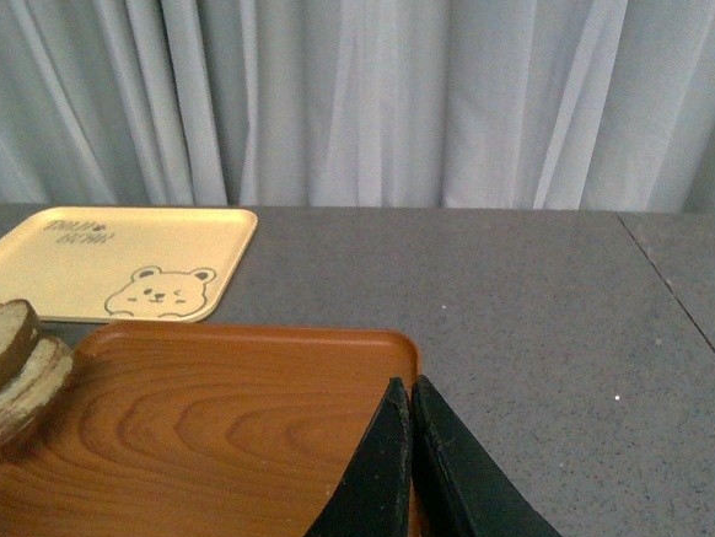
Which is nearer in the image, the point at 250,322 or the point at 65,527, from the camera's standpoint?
the point at 65,527

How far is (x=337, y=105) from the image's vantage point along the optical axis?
0.593 meters

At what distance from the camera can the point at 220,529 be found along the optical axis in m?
0.310

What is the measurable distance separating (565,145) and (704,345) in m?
0.281

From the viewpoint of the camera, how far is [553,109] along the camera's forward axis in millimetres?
571

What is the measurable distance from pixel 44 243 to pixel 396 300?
45.7 centimetres

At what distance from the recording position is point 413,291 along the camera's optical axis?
1.709 ft

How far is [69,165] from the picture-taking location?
0.703 m

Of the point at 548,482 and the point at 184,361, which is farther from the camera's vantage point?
the point at 184,361

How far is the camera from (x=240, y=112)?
0.631 meters

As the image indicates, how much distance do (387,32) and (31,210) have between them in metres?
0.557

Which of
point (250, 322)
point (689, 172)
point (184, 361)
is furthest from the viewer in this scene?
point (689, 172)

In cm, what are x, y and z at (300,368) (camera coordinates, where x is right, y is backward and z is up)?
(-5.0, -42.8, -8.7)

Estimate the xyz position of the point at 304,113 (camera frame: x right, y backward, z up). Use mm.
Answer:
(-67, -626, 196)

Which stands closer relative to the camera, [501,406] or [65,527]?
[65,527]

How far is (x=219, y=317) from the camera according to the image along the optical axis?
1.622ft

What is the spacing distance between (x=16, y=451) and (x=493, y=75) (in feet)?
1.867

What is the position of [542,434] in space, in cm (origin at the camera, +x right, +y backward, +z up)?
(14.1, -36.4, -12.6)

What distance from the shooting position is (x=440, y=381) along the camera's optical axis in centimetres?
41.2

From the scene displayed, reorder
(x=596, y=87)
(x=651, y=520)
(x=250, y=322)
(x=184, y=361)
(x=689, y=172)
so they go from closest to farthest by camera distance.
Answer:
(x=651, y=520)
(x=184, y=361)
(x=250, y=322)
(x=596, y=87)
(x=689, y=172)

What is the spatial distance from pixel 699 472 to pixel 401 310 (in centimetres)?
27.5

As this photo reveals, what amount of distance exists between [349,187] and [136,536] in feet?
1.561

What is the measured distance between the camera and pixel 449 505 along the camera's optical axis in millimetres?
68
